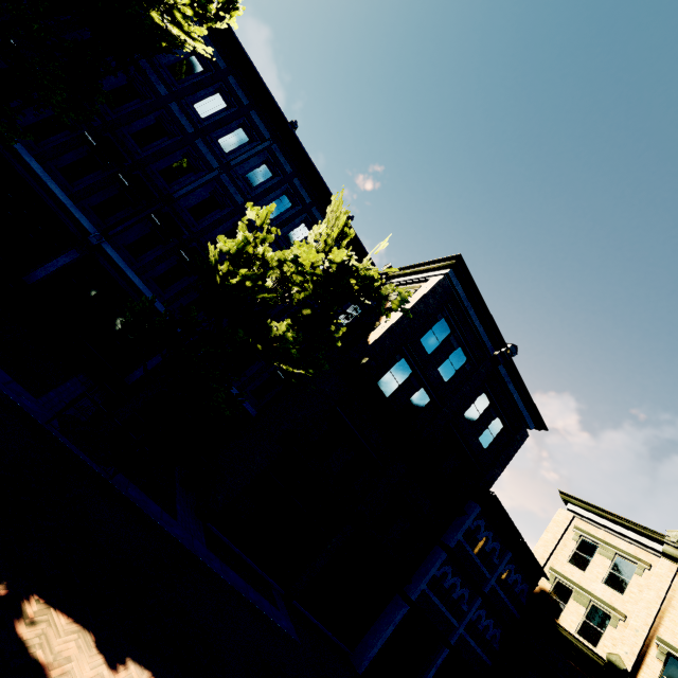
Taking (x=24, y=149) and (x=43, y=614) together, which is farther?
(x=24, y=149)

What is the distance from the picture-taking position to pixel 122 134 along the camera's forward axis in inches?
538

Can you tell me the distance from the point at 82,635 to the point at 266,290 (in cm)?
773

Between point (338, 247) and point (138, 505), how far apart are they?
359 inches

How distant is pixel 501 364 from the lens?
17953 millimetres

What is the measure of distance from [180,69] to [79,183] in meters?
6.56

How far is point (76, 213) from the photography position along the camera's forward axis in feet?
42.2

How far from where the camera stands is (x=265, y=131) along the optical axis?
52.9ft

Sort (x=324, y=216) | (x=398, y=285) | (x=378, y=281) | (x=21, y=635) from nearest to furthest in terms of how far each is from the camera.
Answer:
(x=21, y=635), (x=378, y=281), (x=324, y=216), (x=398, y=285)

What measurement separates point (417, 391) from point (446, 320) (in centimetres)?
376

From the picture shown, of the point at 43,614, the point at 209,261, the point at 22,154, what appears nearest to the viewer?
the point at 43,614

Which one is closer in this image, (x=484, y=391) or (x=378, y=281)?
(x=378, y=281)

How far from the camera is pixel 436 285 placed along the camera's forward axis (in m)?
15.7

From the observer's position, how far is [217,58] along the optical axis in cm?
1503

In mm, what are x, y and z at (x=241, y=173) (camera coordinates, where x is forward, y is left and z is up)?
(15820, 4573, 7737)

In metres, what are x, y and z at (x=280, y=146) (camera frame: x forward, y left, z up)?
(16.39, 2.84, 9.30)

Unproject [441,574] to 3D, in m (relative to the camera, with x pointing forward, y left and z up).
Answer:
(16.17, -4.88, -11.24)

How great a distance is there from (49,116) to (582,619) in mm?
33285

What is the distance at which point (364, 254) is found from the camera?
59.7 ft

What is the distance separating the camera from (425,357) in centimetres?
1591

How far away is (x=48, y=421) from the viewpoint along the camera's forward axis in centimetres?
780

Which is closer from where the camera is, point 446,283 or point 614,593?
point 446,283

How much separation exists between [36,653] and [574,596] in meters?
24.2
